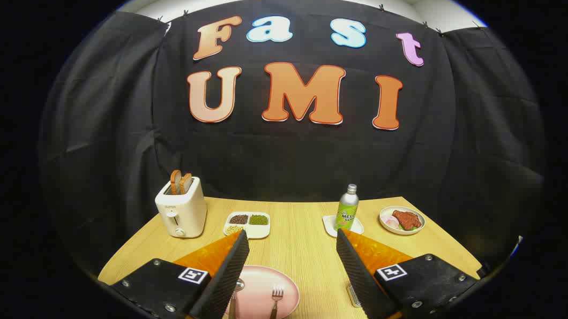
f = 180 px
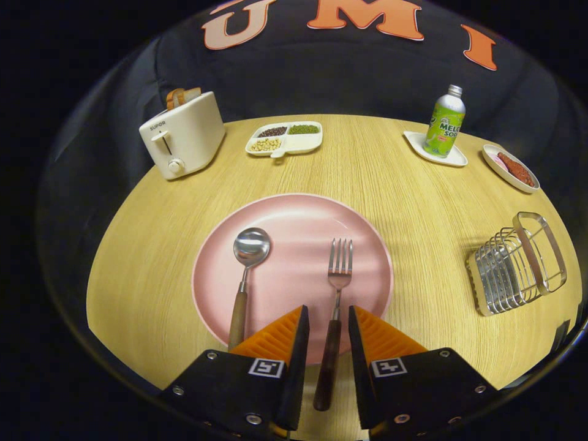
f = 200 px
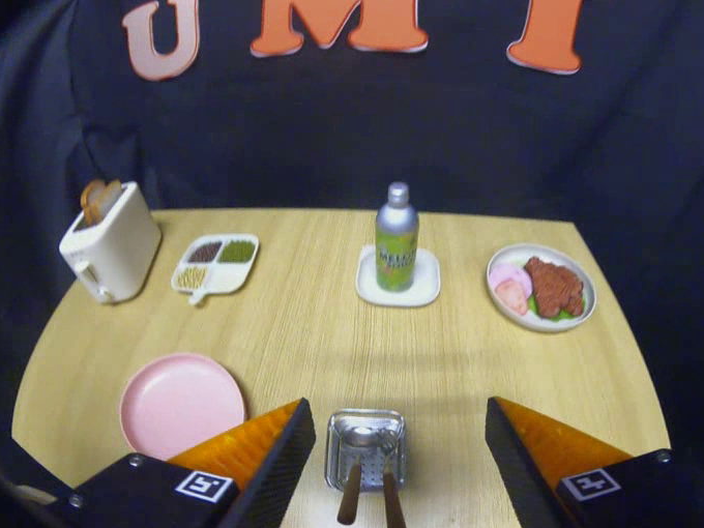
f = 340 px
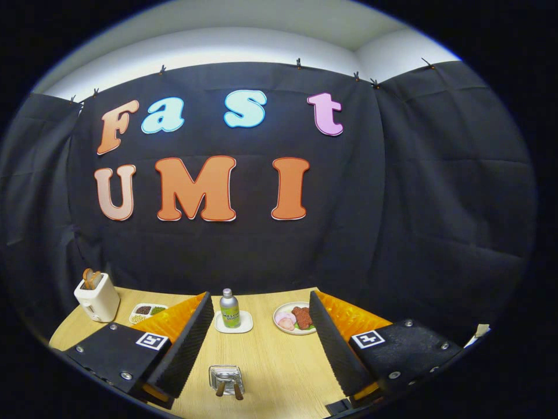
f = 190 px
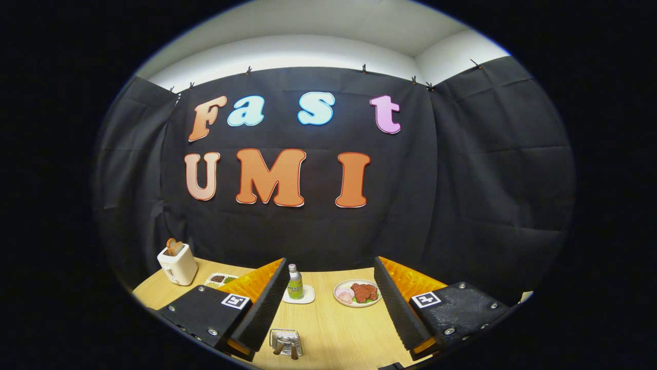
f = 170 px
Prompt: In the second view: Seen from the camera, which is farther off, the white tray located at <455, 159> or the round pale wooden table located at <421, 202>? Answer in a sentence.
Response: It would be the white tray.

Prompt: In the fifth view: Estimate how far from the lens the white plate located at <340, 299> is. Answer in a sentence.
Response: Its depth is about 510 mm.

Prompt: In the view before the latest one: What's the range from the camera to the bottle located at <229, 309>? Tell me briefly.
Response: Around 500 mm.

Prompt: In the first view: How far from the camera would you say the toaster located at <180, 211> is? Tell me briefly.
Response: Close to 426 mm.

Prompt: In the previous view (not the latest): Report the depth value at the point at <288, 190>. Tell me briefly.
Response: 826 mm, roughly.

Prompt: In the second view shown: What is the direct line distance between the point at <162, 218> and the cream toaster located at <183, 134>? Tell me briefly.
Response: About 177 mm apart.

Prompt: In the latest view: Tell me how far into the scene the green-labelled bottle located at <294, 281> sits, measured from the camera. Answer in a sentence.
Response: It's about 492 mm away.

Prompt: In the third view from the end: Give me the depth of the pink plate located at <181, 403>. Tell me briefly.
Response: About 397 mm from the camera.

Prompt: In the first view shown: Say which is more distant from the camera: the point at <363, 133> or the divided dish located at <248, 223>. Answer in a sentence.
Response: The point at <363, 133> lies farther out.

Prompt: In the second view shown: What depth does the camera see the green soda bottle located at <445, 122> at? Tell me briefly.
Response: 253 mm from the camera.

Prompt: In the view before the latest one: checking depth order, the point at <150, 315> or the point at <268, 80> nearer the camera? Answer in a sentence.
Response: The point at <150, 315> is nearer.

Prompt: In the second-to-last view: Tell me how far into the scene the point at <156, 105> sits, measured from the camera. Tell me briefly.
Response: Estimated at 642 mm.

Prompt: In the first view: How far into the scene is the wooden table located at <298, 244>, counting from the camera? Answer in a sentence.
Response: It's roughly 486 mm from the lens.

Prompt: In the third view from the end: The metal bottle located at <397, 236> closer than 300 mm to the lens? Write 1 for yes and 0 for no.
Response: 0

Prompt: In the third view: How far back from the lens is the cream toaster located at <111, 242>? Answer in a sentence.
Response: I'd say 487 mm.

